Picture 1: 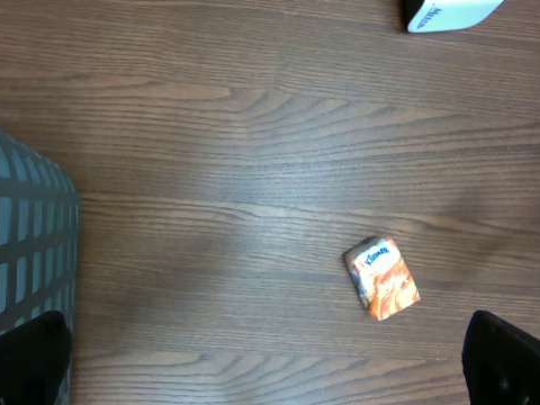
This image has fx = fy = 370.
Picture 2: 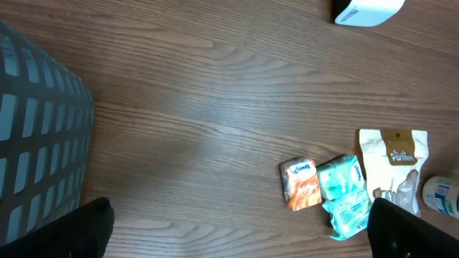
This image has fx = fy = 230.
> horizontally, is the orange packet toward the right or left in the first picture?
Right
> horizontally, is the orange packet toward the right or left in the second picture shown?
Right
